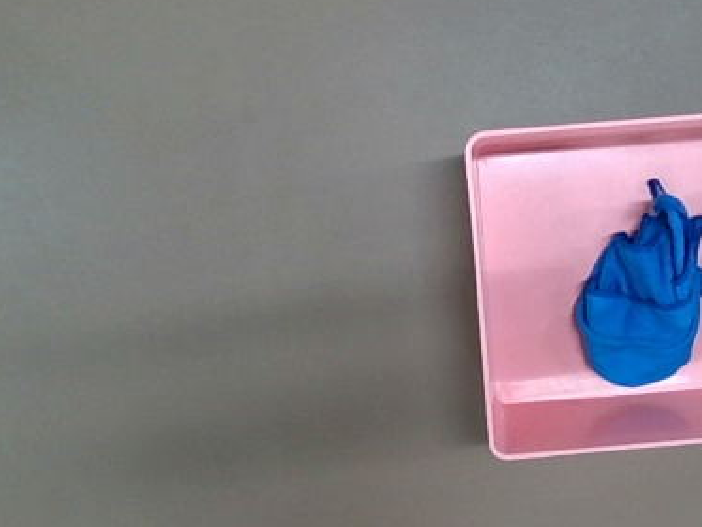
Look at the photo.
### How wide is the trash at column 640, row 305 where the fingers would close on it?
Looks like 9.5 cm.

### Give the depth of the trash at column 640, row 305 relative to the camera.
I'd estimate 59.9 cm.

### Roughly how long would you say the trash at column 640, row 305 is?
Roughly 15.3 cm.

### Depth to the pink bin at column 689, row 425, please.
Estimated at 56.6 cm.

